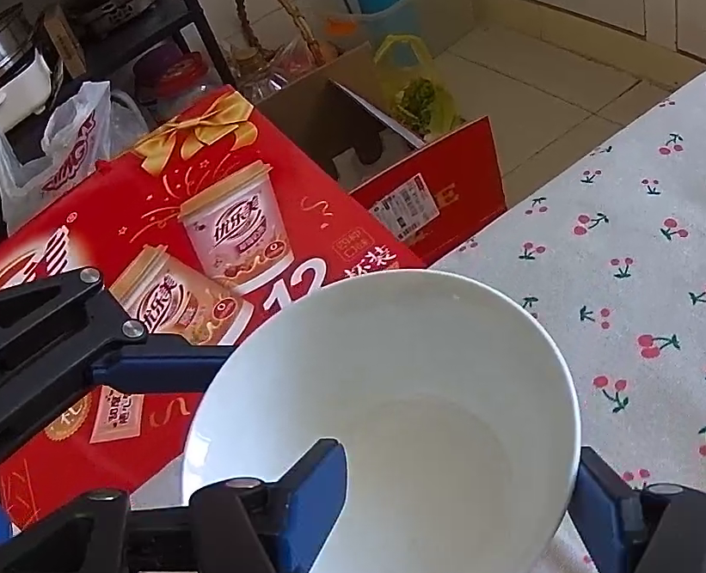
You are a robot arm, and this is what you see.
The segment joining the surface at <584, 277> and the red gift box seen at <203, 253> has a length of 24.6 centimeters.
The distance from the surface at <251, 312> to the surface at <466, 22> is 138.4 centimeters.
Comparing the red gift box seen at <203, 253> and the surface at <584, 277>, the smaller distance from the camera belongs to the surface at <584, 277>.
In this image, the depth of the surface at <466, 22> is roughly 151.7 centimeters.
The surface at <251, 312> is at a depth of 36.1 centimeters.
